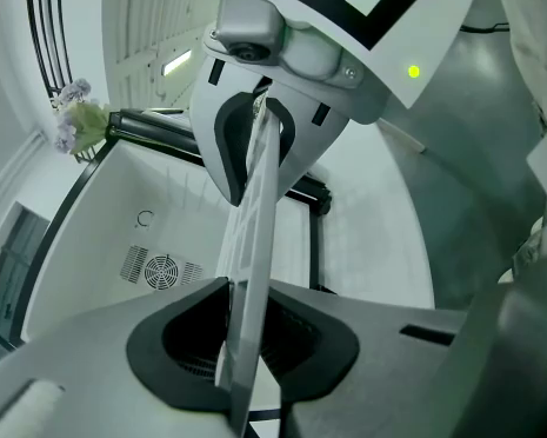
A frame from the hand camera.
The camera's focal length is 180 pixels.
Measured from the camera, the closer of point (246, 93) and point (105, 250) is point (246, 93).
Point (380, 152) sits 30.4 cm from the camera.
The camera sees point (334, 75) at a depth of 6.6 cm.
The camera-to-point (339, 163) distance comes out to 39.9 cm.
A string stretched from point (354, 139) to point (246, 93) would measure 36.3 cm.
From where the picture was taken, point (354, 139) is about 36.8 cm away.
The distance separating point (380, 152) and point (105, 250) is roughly 61.7 cm.
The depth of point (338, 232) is 35.6 cm.
